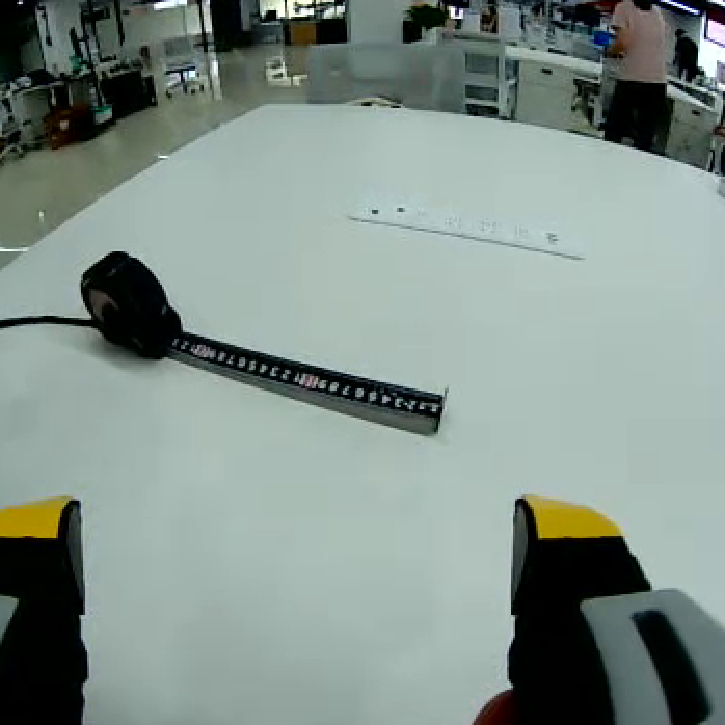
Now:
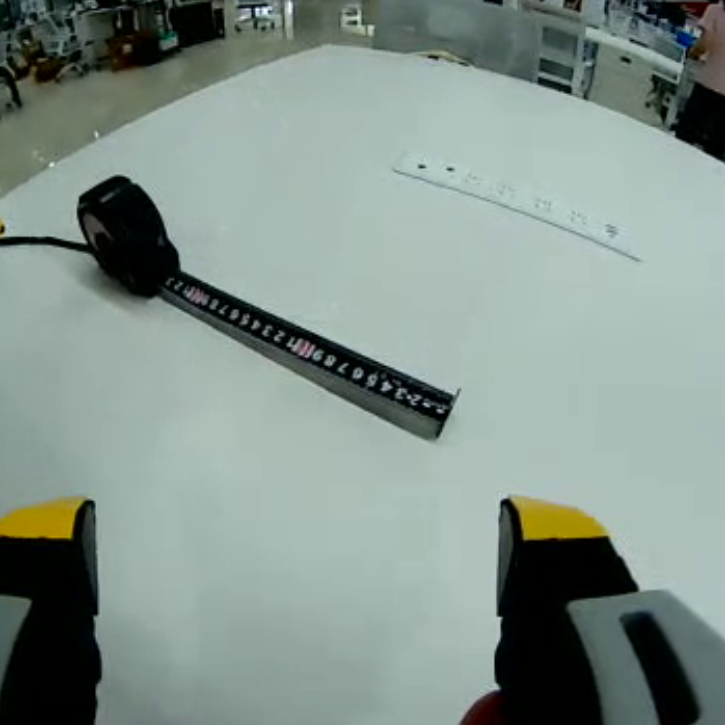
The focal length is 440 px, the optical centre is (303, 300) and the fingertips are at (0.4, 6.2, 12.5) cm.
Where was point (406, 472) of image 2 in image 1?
[407, 471]
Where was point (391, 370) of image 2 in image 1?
[387, 385]
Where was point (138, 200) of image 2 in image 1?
[139, 272]
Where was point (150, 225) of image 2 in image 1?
[154, 294]
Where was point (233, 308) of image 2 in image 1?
[240, 357]
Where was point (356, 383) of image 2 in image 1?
[359, 401]
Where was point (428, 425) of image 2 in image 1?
[425, 423]
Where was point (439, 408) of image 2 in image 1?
[432, 408]
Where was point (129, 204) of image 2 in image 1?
[133, 276]
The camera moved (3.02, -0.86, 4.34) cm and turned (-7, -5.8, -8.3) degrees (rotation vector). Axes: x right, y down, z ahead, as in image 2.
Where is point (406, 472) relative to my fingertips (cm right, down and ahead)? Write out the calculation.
In image 1: (407, 471)
Lens distortion: large, but it mostly cancels out here
Corrected for the turn = (407, 471) rotated by (7, 5.8, 8.3) degrees = (428, 431)
Disparity in y = 431 - 472 = -41 px
Pixels from centre = 431 - 300 = 131 px
Depth = (focal length · move down - pixels from centre · move ahead) / disparity = (440 · (-0.86) - 131 · 4.34) / (-41) = (-378.4 - 568.54) / (-41) = -946.94 / (-41) = 23.1 cm
Right of the camera ≈ 5.8 cm
Down from the camera ≈ 9.8 cm
Offset = (right, down, depth) - fingertips = (5.8, 9.8, 23.1) - (0.4, 6.2, 12.5) = (5.4, 3.6, 10.6) cm
If I closed now, would that point be between the fingertips? no
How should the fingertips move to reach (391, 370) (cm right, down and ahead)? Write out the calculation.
In image 1: (387, 385)
Lens distortion: small
Corrected for the turn = (387, 385) rotated by (7, 5.8, 8.3) degrees = (423, 346)
Disparity in x = 423 - 391 = 32 px
Pixels from centre = 423 - 303 = 120 px
Depth = (focal length · move right - pixels from centre · move ahead) / disparity = (440 · 3.02 - 120 · 4.34) / 32 = (1328.8 - 520.8) / 32 = 808 / 32 = 25.2 cm
Right of the camera ≈ 5.2 cm
Down from the camera ≈ 4.2 cm
Offset = (right, down, depth) - fingertips = (5.2, 4.2, 25.2) - (0.4, 6.2, 12.5) = (4.8, -2.0, 12.7) cm
If I closed now, would that point be between the fingertips? no
